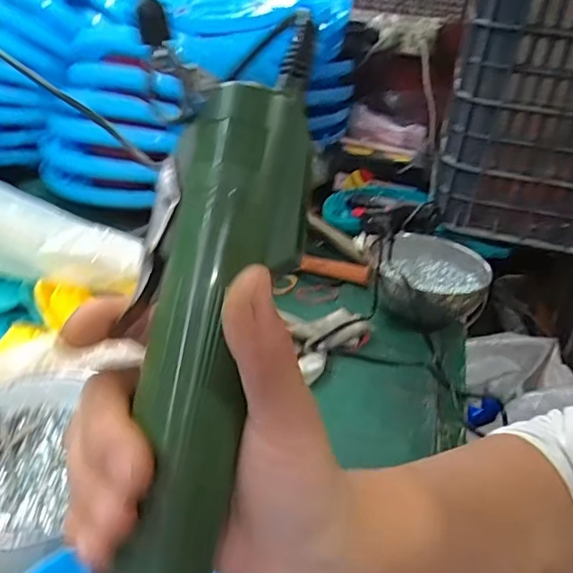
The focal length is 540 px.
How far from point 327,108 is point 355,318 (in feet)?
1.44

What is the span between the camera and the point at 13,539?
354mm

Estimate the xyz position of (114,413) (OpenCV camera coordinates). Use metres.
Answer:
(-0.059, 0.043, 0.184)

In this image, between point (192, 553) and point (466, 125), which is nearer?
point (192, 553)

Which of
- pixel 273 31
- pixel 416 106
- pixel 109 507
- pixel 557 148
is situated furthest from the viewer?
pixel 416 106

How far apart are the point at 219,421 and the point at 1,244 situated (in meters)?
0.38

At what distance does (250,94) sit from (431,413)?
412 mm

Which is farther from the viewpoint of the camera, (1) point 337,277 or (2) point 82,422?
(1) point 337,277

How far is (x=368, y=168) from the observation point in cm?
85.6

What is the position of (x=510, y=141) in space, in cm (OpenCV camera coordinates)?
(26.9, -17.4, 65.0)

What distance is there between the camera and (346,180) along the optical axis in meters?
0.87

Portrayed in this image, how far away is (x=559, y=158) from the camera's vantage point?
2.096ft

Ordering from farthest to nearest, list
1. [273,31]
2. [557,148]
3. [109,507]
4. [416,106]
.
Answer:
[416,106] → [273,31] → [557,148] → [109,507]

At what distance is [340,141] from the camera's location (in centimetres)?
88.4

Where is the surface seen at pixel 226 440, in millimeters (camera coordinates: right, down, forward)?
(-21, 54, 191)

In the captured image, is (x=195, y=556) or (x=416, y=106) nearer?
(x=195, y=556)

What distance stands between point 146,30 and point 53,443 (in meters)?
0.71

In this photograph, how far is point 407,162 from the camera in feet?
2.79

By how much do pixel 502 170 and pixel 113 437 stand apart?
62.4cm

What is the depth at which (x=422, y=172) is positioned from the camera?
0.86m

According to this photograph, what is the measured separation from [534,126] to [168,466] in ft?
1.99

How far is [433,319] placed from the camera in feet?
2.01

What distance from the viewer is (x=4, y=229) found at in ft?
1.56
